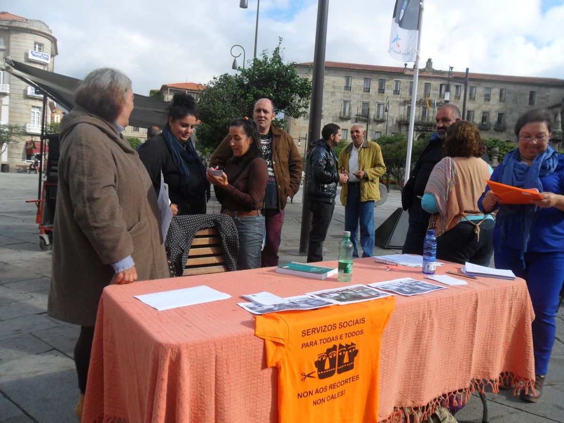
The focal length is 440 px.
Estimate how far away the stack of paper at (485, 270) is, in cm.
263.5
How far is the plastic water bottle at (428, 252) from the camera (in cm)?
265.0
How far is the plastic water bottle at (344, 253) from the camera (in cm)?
239.5
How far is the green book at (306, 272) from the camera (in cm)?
245.9
